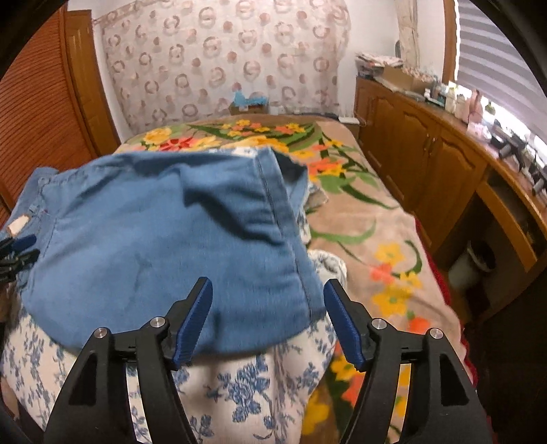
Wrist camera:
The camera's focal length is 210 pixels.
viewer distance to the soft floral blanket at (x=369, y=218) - 0.555 m
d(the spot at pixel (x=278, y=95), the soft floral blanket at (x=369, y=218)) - 1.607 m
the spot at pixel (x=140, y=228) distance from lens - 0.183 m
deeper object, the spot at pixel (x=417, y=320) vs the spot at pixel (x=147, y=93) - the spot at pixel (x=147, y=93)
